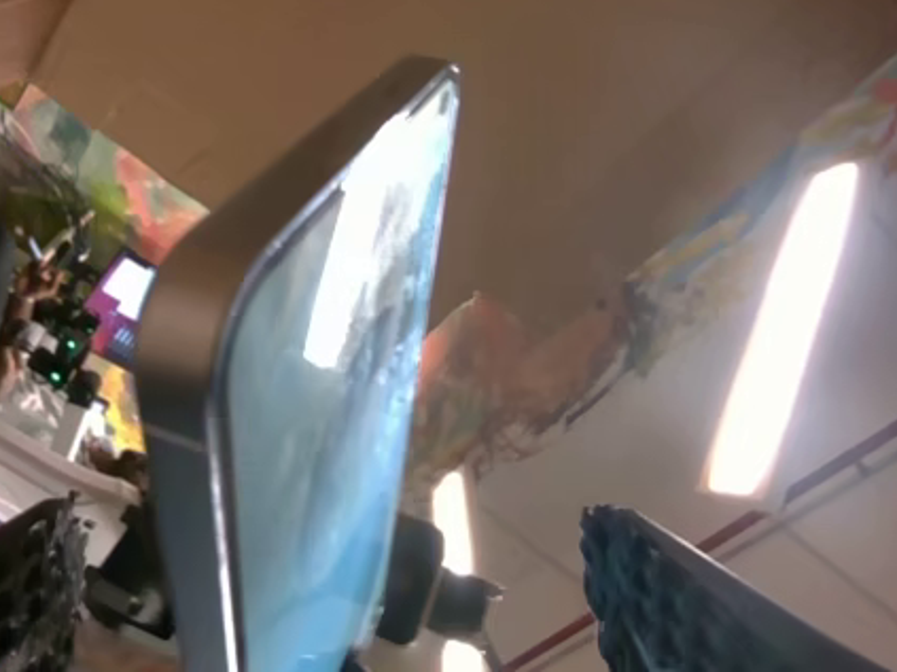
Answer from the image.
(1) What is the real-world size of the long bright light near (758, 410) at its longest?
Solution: About 1.1 metres.
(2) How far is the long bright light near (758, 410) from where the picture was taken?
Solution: About 2.1 metres.
